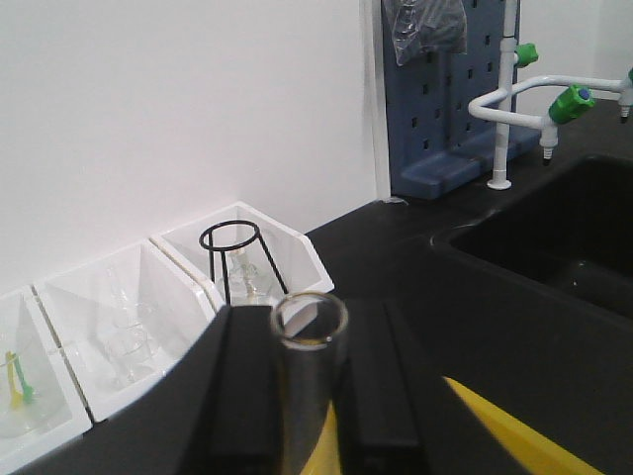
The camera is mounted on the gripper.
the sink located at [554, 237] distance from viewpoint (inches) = 41
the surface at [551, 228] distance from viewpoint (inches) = 40
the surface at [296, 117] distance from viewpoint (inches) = 32
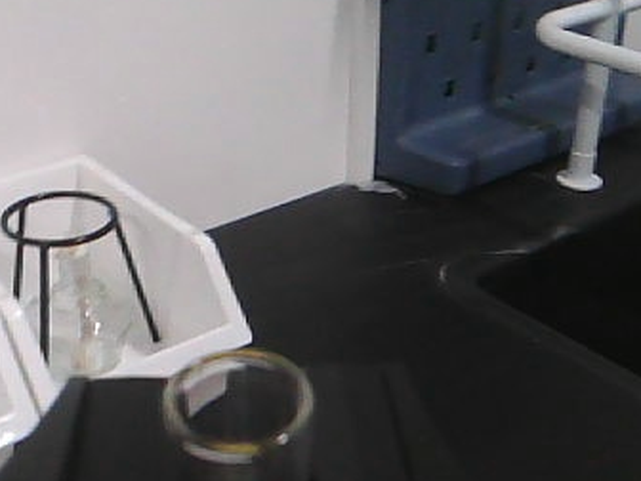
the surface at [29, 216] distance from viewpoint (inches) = 26
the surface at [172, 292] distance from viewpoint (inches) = 27
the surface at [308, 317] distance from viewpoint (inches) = 30
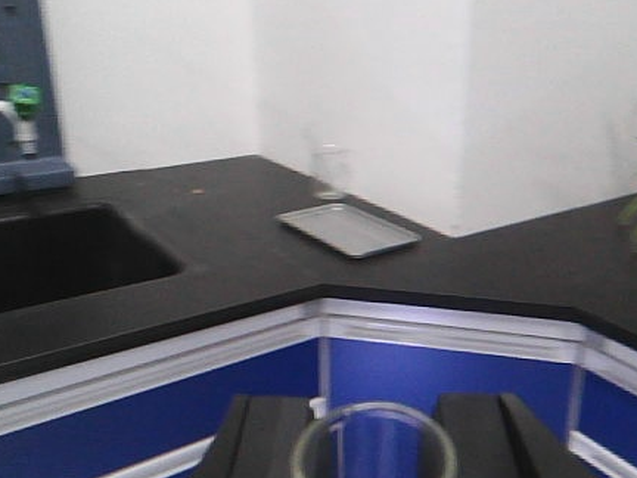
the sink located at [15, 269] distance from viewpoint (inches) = 53
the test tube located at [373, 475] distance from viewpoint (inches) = 4
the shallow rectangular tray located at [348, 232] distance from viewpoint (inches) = 48
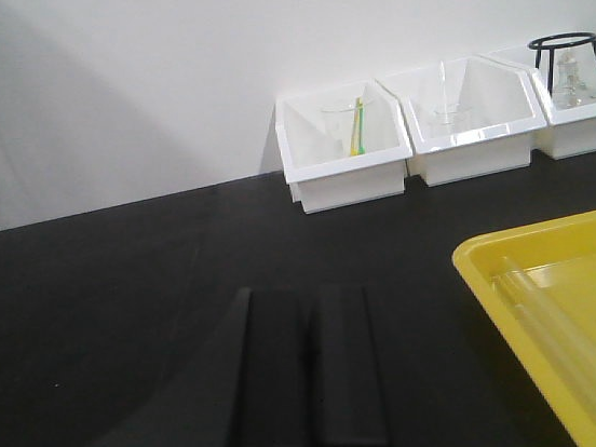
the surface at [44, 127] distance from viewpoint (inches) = 32
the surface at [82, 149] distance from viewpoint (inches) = 33
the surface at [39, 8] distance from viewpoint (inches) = 29
